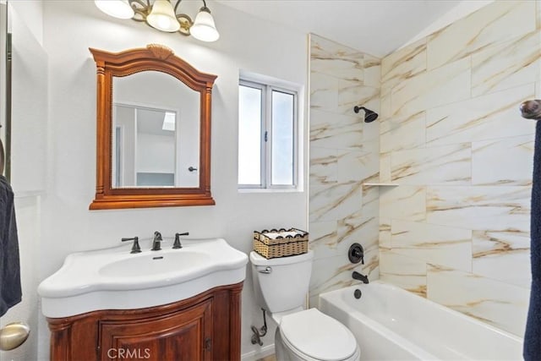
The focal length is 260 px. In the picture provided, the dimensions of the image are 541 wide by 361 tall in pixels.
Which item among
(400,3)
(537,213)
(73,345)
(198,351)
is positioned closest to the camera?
(537,213)

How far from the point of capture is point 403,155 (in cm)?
218

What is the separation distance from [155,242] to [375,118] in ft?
6.33

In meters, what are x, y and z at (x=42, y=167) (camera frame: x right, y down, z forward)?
(-1.05, -0.06, 1.19)

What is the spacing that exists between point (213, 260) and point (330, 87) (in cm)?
161

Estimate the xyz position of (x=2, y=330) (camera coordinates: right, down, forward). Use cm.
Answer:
(-61, 34, 59)

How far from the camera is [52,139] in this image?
126 cm

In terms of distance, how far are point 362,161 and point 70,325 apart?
2.13 m

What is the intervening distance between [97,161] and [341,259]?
6.08 ft

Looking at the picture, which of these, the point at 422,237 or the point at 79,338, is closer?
the point at 79,338

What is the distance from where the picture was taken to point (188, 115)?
1578 mm

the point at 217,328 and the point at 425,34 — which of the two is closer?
the point at 217,328

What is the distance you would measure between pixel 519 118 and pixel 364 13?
121 centimetres

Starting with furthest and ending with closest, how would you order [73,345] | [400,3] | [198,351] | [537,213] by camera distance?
[400,3]
[198,351]
[73,345]
[537,213]

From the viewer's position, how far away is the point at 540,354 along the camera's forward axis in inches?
24.8

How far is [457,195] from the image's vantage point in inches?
71.7

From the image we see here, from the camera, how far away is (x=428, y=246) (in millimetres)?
1987

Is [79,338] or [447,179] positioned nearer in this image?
[79,338]

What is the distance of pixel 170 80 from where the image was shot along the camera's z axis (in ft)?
5.01

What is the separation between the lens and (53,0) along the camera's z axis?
126 cm

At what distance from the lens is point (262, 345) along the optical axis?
1.82m

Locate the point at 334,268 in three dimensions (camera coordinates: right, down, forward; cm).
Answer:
(52, 72, 211)

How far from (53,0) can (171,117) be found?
2.41 feet
